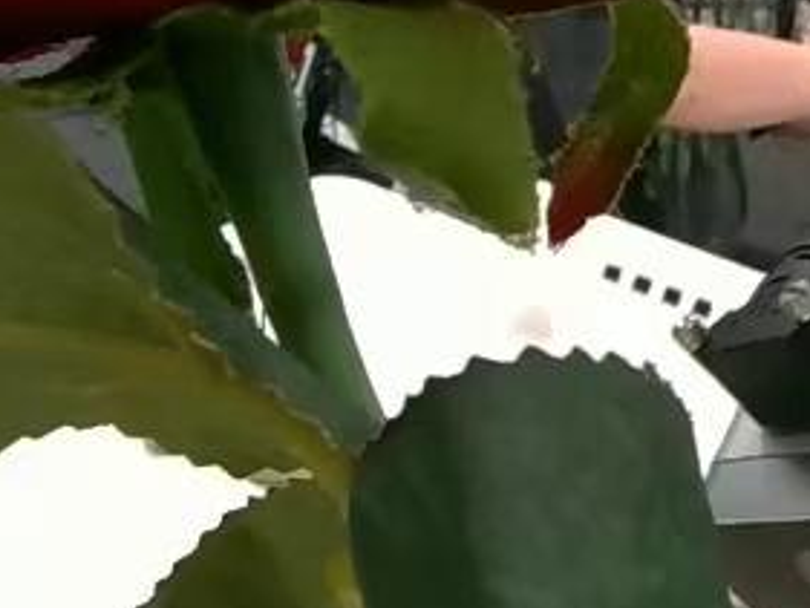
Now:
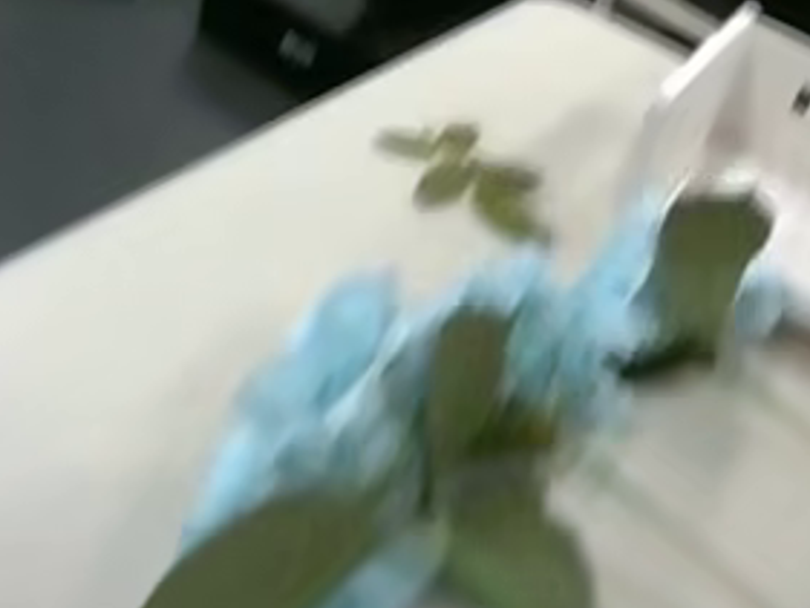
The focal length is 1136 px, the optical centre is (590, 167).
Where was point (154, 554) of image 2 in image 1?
out of view
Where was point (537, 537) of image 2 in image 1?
out of view
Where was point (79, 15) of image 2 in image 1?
out of view
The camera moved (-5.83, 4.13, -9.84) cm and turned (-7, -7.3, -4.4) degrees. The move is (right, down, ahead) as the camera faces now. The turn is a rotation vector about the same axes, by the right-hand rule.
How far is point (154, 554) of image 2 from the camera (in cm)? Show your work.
Match in image 1: out of view, so can't triangulate
Estimated depth ≈ 47.8 cm
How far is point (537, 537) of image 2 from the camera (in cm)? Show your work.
Match in image 1: out of view, so can't triangulate
Estimated depth ≈ 54.7 cm
